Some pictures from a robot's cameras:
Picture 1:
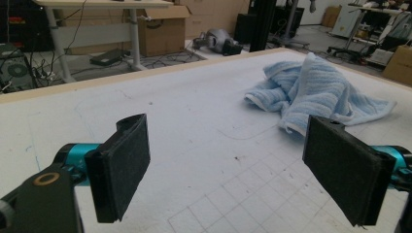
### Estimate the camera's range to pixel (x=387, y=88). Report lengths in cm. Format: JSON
{"estimate_cm": 47.4}

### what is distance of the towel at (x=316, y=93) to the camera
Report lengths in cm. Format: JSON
{"estimate_cm": 28.4}

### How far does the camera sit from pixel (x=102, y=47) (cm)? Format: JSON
{"estimate_cm": 220.6}

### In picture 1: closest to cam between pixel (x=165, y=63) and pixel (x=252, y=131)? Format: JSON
{"estimate": "pixel (x=252, y=131)"}

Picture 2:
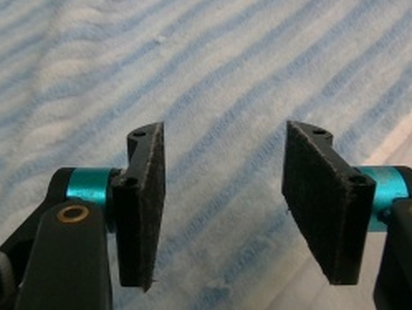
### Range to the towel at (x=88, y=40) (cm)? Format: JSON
{"estimate_cm": 16.6}

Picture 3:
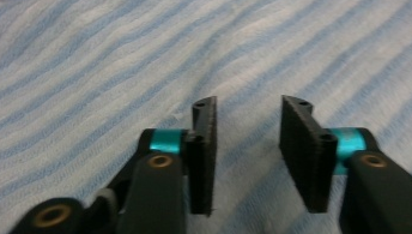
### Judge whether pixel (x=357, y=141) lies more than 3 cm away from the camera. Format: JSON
{"estimate": true}

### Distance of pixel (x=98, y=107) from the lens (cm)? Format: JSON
{"estimate_cm": 13.2}

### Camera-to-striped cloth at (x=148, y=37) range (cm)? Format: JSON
{"estimate_cm": 15.0}

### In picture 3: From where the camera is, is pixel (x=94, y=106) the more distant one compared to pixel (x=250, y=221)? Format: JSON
{"estimate": true}

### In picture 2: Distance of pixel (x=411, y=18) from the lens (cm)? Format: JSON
{"estimate_cm": 16.9}

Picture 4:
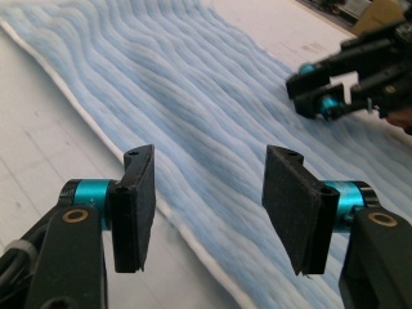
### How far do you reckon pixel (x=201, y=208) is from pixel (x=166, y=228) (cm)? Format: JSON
{"estimate_cm": 2.7}

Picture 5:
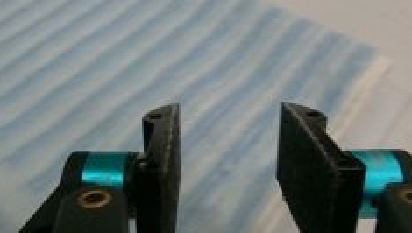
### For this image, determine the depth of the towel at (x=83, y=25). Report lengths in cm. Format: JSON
{"estimate_cm": 23.5}

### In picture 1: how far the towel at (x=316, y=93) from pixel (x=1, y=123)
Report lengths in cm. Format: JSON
{"estimate_cm": 39.4}

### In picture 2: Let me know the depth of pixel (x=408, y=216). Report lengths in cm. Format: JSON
{"estimate_cm": 6.7}

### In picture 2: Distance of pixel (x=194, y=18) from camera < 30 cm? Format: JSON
{"estimate": true}

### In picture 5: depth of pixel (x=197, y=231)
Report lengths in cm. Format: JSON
{"estimate_cm": 14.9}

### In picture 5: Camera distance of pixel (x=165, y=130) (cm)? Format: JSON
{"estimate_cm": 8.7}

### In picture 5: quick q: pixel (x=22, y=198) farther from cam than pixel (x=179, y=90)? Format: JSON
{"estimate": false}

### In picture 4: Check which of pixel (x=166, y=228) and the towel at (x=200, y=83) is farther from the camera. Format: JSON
{"estimate": "towel at (x=200, y=83)"}

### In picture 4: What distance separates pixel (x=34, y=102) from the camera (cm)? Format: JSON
{"estimate_cm": 17.9}

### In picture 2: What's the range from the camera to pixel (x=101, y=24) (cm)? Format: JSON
{"estimate_cm": 17.2}

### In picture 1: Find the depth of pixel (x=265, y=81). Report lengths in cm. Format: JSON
{"estimate_cm": 37.3}

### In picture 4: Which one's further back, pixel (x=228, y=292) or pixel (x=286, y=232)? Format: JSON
{"estimate": "pixel (x=228, y=292)"}

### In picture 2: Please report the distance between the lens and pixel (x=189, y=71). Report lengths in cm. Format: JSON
{"estimate_cm": 15.4}

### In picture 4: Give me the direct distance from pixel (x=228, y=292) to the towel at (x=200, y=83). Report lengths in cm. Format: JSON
{"estimate_cm": 18.0}

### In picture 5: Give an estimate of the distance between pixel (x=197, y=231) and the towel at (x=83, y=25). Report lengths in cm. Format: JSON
{"estimate_cm": 15.2}

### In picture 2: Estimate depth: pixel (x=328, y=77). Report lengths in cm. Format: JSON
{"estimate_cm": 15.1}

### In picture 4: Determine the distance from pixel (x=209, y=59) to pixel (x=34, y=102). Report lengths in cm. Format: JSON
{"estimate_cm": 17.6}

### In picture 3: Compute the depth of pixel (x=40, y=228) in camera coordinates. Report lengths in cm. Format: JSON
{"estimate_cm": 5.4}

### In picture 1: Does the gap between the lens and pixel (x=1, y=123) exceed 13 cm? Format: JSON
{"estimate": true}

